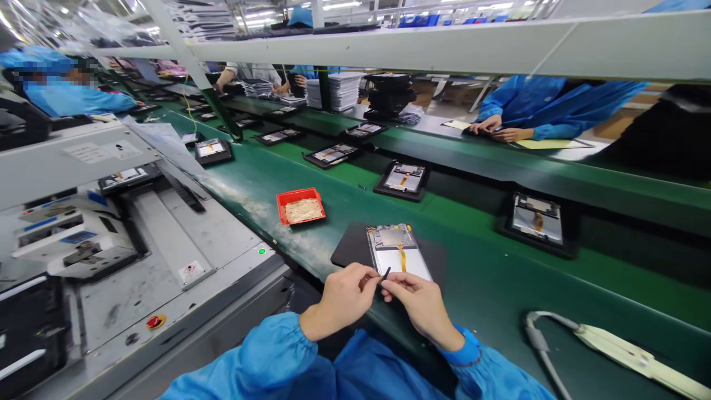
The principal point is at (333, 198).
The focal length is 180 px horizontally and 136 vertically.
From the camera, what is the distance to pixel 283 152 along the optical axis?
33.16 inches

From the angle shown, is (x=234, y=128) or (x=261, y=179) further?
(x=234, y=128)

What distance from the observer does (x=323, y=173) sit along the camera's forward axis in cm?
70.5

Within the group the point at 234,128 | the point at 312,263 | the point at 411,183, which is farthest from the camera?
the point at 234,128

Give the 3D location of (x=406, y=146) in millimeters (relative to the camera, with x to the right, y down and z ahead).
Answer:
(346, -328, 837)

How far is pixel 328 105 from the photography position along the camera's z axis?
1.219m

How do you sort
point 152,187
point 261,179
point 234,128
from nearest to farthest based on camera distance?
point 261,179
point 152,187
point 234,128

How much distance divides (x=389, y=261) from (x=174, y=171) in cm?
74.2

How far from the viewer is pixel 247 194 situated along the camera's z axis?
25.50 inches

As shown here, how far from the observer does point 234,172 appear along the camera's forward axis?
0.756 meters

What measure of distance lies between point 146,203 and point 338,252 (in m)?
0.825

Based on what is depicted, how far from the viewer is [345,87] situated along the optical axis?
1122mm

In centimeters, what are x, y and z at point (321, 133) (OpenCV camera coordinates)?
(-6.8, -47.5, 97.5)

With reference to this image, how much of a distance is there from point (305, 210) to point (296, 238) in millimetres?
116

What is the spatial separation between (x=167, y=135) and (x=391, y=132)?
0.942 m

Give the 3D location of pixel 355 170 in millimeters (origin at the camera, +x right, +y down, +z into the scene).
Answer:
(86, -147, 705)

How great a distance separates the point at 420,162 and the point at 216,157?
92.5 centimetres

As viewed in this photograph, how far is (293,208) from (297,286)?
1.193 feet

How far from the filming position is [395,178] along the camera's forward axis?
25.41 inches

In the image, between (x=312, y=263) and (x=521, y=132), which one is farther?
(x=521, y=132)

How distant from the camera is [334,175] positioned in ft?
2.267

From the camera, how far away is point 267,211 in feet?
1.906

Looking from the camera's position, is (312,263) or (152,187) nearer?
(312,263)
